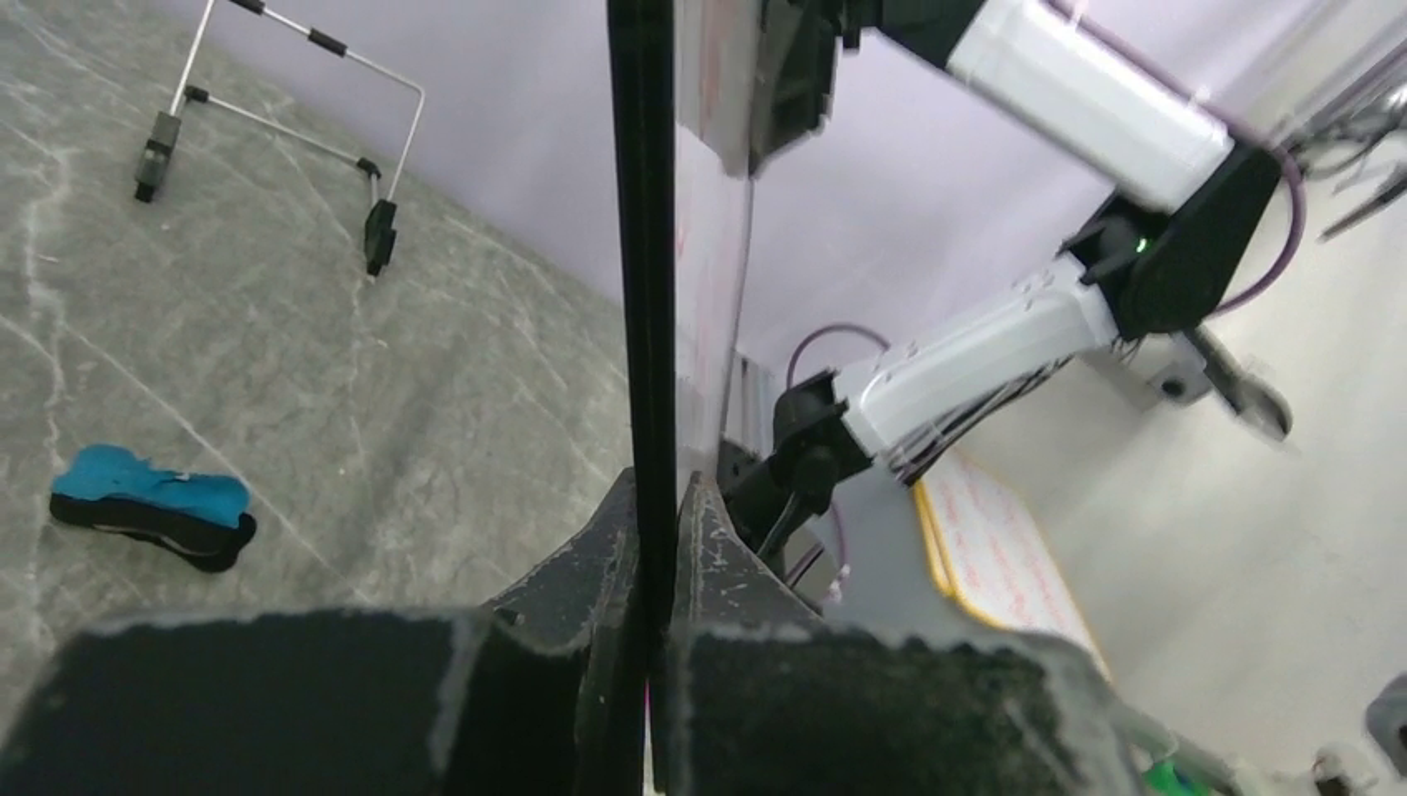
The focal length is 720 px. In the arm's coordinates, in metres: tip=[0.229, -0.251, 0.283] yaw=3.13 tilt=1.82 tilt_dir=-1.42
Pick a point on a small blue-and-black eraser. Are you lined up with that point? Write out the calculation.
Small blue-and-black eraser: pixel (150, 506)
Where the gripper would land, going straight down: below the image
Gap right in the image ~ -0.141 m
Gap up in the image ~ 0.129 m
Image right, in the arm's axes = (cos(yaw), sin(yaw)) = (cos(3.13), sin(3.13)) = (-1.000, 0.012)
Image up, in the arm's axes = (-sin(yaw), cos(yaw)) = (-0.012, -1.000)
Move = gap right * image right + gap up * image up = -0.141 * (-1.000, 0.012) + 0.129 * (-0.012, -1.000) = (0.139, -0.131) m
New position = tip + move = (0.229, -0.251) + (0.139, -0.131) = (0.368, -0.382) m
Distance to move = sqrt(0.139**2 + (-0.131)**2) = 0.191 m
Lined up (within 0.02 m)? 0.191 >= 0.02, so no
